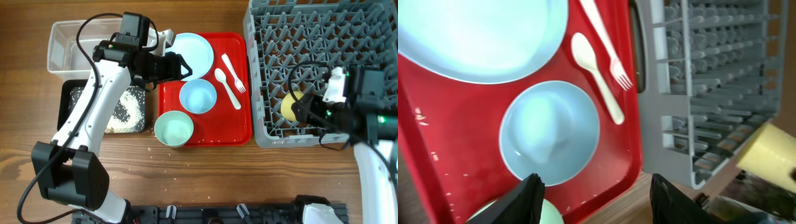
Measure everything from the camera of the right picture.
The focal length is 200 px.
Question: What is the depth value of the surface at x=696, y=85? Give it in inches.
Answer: 14.6 in

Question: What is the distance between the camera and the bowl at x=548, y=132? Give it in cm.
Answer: 26.8 cm

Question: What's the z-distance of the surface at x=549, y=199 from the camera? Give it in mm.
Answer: 282 mm

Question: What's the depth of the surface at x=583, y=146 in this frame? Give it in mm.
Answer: 268 mm

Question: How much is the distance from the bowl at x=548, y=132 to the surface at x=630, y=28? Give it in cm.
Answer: 20.4 cm

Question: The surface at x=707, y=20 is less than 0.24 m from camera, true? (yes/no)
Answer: no

